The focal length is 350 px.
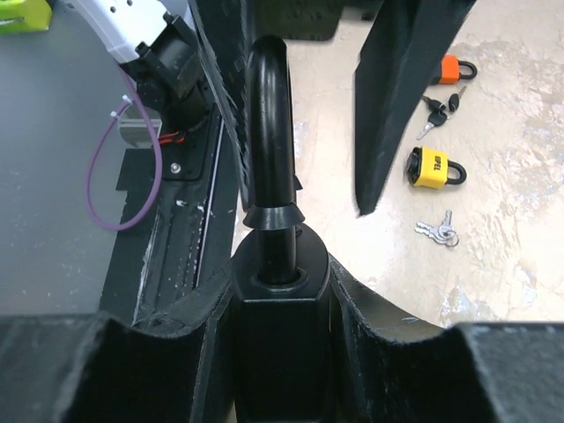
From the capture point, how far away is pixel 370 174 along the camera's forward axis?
13.0 cm

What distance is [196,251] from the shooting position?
0.431m

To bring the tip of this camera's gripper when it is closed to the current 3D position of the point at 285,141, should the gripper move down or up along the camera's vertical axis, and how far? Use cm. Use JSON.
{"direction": "up", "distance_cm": 3.6}

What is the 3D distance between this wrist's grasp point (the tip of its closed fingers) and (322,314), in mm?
70

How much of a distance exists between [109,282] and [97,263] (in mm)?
33

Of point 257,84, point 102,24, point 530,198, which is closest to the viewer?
point 257,84

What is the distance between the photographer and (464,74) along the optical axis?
492 mm

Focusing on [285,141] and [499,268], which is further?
[499,268]

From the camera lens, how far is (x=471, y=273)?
396 mm

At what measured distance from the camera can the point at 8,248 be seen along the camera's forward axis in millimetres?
447

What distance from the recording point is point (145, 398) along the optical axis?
2.9 cm

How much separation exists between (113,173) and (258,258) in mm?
460

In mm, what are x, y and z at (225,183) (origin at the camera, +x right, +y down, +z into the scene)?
(-86, -45, 467)

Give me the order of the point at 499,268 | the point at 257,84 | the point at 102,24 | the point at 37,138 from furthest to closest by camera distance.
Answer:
the point at 37,138 → the point at 499,268 → the point at 102,24 → the point at 257,84

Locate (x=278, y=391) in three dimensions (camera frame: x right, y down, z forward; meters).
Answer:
(-0.003, 0.045, 0.088)

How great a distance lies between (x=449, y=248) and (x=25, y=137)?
0.616 m

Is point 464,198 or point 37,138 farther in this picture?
point 37,138

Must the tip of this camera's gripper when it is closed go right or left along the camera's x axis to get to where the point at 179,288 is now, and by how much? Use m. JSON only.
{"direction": "left", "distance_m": 0.130}

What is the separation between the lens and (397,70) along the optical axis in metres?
0.109

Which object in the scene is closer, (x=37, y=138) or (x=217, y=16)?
(x=217, y=16)

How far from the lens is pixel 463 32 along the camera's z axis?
531 millimetres

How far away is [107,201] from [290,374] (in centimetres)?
44.9

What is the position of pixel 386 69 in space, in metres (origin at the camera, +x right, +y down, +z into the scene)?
(0.032, -0.048, 0.112)

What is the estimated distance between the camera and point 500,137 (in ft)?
1.503

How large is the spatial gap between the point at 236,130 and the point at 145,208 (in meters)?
0.332

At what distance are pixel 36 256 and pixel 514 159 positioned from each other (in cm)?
62.9

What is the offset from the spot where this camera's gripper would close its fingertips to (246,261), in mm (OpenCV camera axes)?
(-11, -5, -52)
